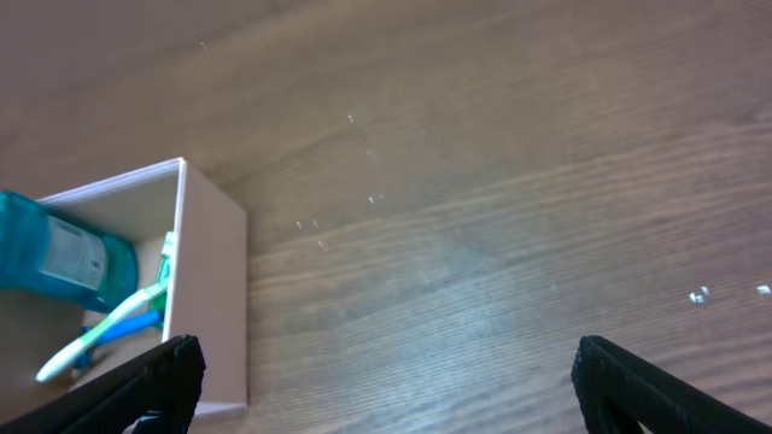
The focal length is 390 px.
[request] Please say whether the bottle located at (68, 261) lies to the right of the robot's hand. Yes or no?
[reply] No.
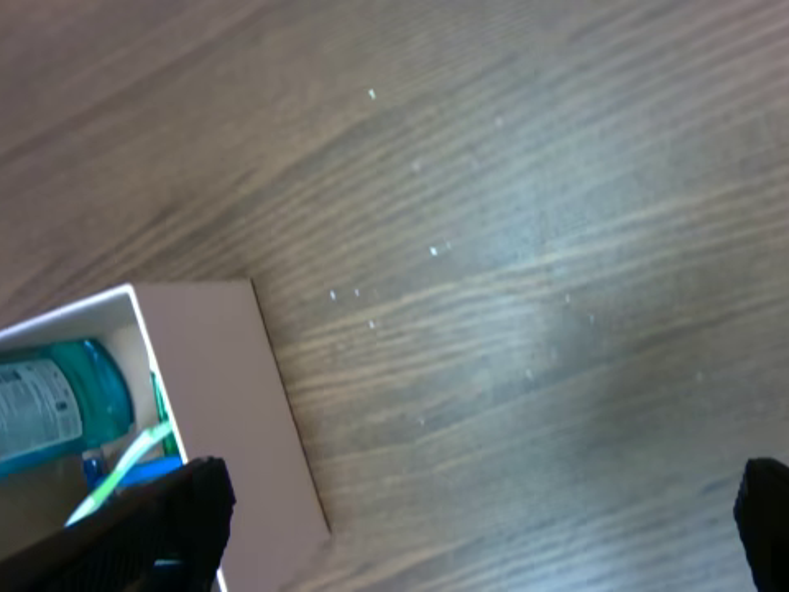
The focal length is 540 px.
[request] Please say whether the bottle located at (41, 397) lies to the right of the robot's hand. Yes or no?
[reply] No.
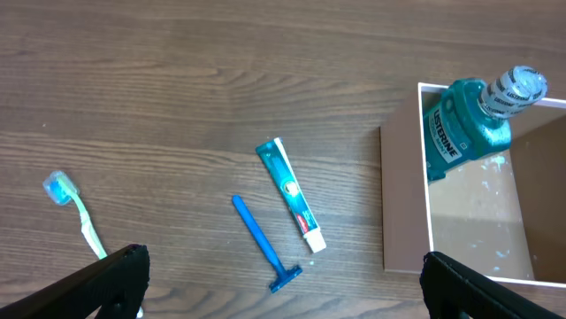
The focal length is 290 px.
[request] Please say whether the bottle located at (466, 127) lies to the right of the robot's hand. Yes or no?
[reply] Yes.
